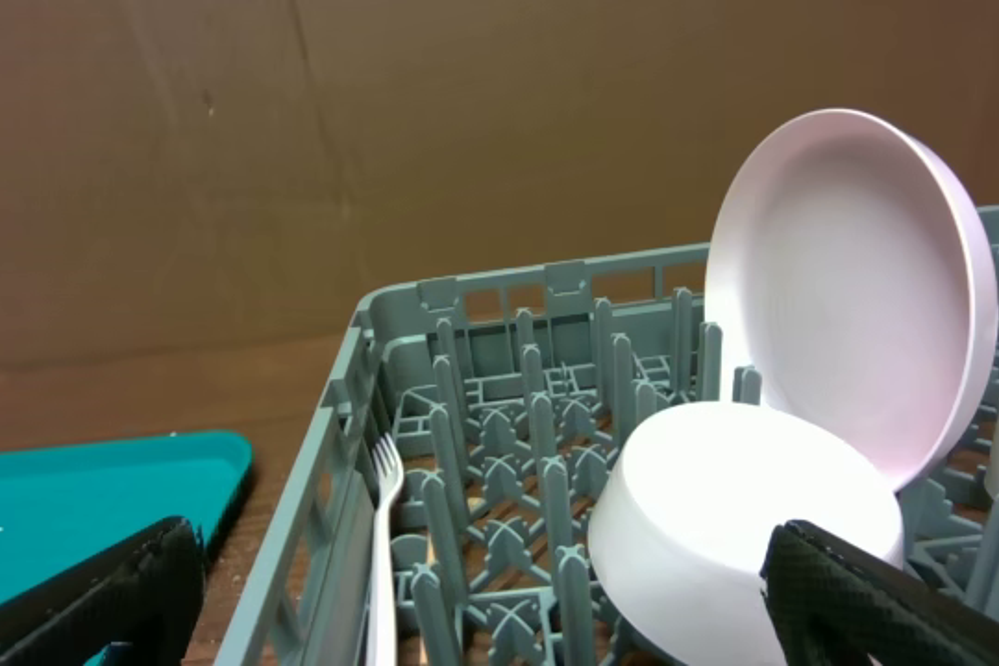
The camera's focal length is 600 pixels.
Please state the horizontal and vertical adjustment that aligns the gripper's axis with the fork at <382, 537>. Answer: left: 5.3 cm and down: 15.6 cm
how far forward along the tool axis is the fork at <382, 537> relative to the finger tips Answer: 16.6 cm
